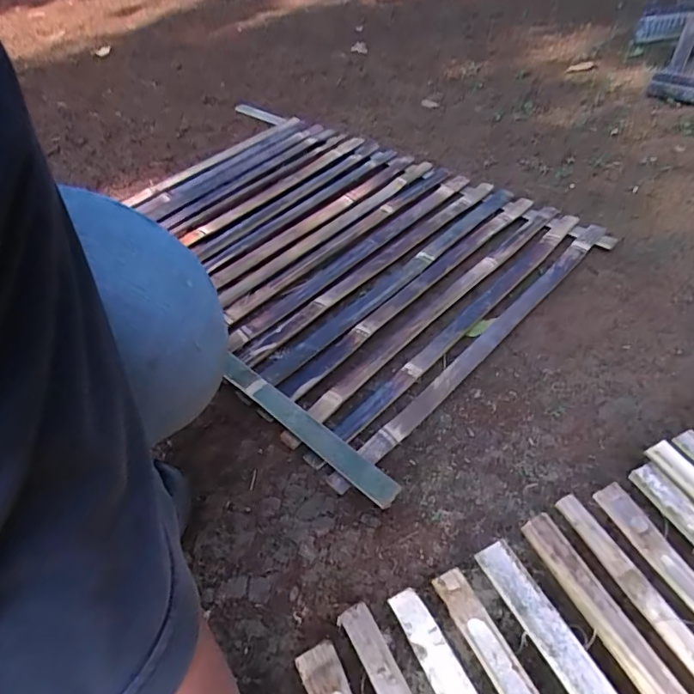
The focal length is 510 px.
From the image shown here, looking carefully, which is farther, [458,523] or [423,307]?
[423,307]

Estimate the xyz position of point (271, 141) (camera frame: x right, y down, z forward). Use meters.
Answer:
(-0.188, -0.515, 1.272)

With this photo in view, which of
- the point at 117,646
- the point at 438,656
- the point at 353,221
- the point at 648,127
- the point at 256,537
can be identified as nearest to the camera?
the point at 117,646

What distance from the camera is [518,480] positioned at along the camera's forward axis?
1.936ft

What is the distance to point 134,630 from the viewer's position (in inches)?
6.91

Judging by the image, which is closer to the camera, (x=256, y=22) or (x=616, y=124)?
(x=616, y=124)

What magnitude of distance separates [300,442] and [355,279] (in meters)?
0.32

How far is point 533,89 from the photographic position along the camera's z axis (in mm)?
1363

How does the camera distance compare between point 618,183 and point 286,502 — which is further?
point 618,183

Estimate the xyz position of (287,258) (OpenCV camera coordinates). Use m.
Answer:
(-0.108, -0.160, 0.916)

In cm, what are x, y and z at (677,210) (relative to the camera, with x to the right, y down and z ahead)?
(59.7, -24.8, 91.9)

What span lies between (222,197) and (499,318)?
70.6cm

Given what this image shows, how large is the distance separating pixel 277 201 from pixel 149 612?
955mm

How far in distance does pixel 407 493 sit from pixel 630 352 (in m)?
0.39

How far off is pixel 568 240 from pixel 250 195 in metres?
0.66

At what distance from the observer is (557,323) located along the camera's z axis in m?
0.76

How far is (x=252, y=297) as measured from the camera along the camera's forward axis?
82.3cm

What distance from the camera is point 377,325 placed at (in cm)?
74.8

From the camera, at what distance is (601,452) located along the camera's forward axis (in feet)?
1.99

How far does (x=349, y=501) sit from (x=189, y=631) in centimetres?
38.9

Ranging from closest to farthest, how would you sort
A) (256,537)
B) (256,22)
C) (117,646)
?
(117,646) < (256,537) < (256,22)

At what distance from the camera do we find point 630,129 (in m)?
1.13

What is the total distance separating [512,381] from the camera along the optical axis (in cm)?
69.4
